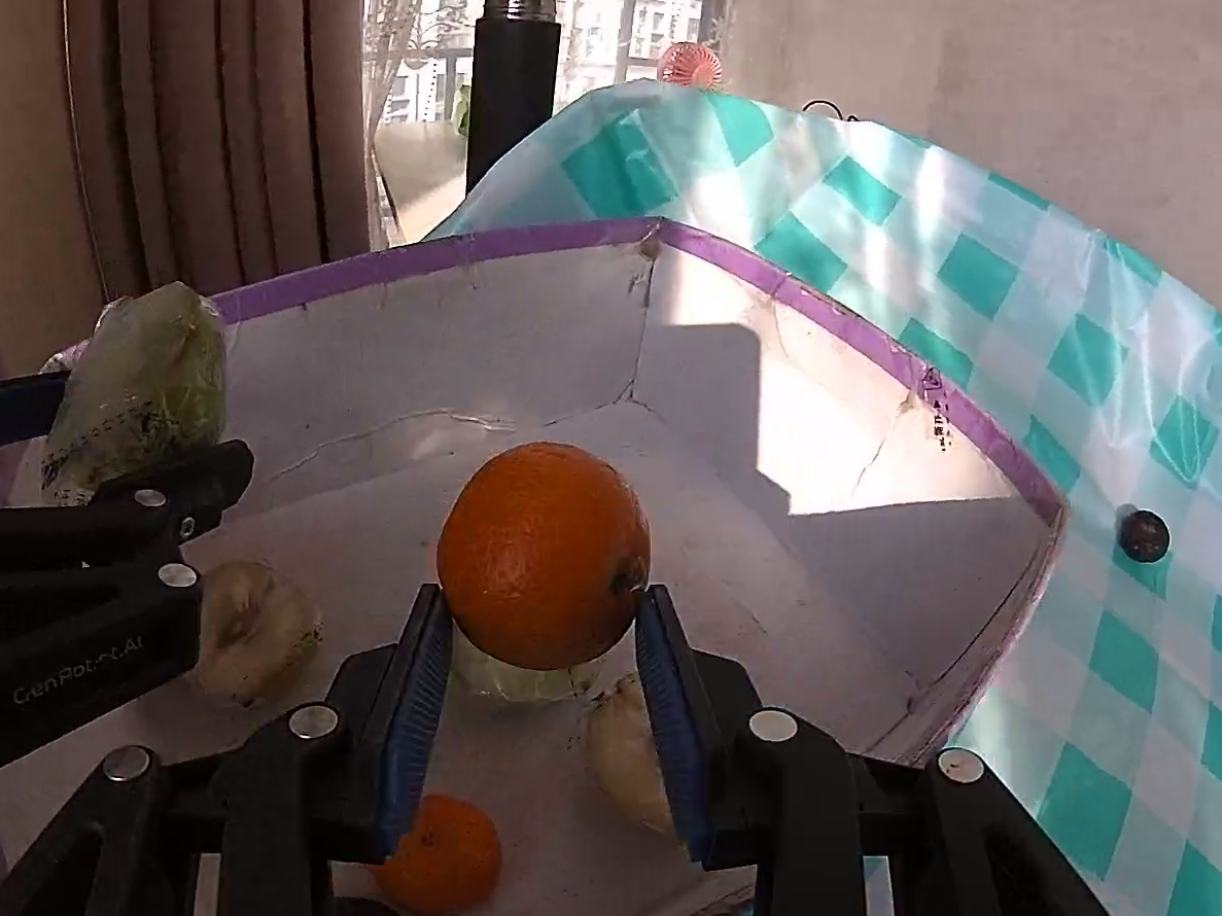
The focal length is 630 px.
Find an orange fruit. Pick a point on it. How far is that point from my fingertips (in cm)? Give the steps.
Where the fingertips would meet: at (551, 622), depth ≈ 12.9 cm
Orange fruit: at (543, 548), depth ≈ 10.6 cm
Ahead = object depth − fingertip depth = 10.6 − 12.9 = -2.3 cm
Right of the fingertips ≈ -0.2 cm
Down from the fingertips ≈ -2.0 cm
Straight-line distance = √(ahead² + right² + down²) = √((-2.3)² + (-0.2)² + (-2.0)²) = 3.1 cm
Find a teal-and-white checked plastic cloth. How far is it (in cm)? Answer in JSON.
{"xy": [1081, 357], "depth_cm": 34.5}
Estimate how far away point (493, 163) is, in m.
0.448
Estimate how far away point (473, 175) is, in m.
0.467
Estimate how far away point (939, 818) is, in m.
0.056
